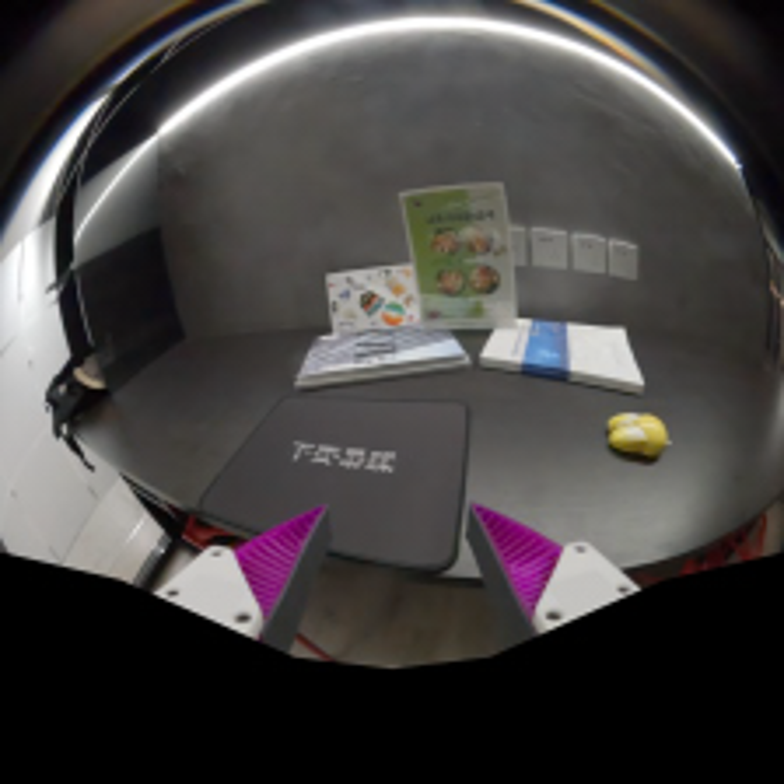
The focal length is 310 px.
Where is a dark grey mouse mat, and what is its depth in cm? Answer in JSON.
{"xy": [344, 481], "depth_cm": 32.0}
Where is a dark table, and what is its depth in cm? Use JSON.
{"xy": [561, 474], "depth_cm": 29.0}
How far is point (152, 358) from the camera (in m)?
0.836
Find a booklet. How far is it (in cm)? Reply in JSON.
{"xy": [379, 351], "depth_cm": 58.9}
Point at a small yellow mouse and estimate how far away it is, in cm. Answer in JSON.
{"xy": [635, 435], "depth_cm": 27.7}
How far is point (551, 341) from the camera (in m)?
0.527
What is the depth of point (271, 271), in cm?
76.5
